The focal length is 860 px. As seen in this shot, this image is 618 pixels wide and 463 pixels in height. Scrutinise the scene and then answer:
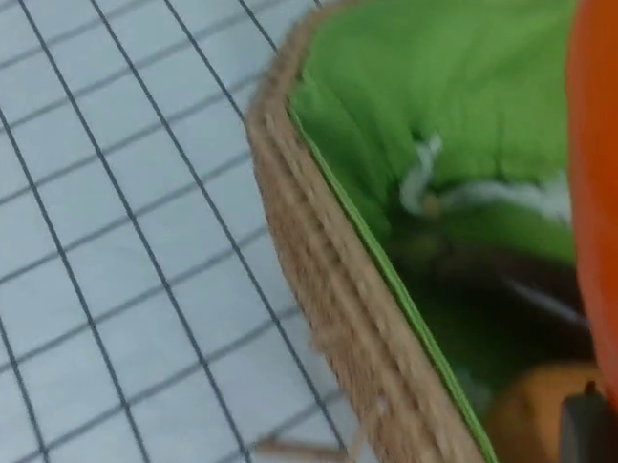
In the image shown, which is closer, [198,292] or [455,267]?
[455,267]

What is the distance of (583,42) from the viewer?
90 mm

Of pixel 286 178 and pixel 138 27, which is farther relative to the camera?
pixel 138 27

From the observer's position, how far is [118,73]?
1.834 feet

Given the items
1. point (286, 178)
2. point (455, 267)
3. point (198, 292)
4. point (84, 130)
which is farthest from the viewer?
point (84, 130)

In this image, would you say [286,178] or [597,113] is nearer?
[597,113]

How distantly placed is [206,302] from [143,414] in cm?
6.6

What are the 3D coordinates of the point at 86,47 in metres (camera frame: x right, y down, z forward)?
(-0.142, -0.118, 0.576)

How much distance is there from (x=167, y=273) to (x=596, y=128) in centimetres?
39.6

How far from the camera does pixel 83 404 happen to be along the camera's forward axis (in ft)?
1.425

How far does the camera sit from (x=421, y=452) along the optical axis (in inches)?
10.51

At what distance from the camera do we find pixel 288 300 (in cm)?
44.8

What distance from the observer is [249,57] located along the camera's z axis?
1.801ft

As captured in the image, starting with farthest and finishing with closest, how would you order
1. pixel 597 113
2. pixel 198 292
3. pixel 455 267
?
pixel 198 292 > pixel 455 267 > pixel 597 113

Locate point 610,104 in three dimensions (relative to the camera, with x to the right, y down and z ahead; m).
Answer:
(0.031, -0.013, 0.087)

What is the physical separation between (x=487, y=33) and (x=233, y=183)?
180 millimetres

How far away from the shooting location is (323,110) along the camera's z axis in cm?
37.0

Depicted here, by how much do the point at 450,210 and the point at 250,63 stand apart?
0.618 feet

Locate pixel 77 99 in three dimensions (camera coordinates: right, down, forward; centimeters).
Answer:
(-14.2, -8.1, 55.2)

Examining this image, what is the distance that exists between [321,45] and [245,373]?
166mm

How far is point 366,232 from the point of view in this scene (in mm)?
315

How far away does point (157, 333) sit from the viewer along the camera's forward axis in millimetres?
450

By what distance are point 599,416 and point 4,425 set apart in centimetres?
38.5
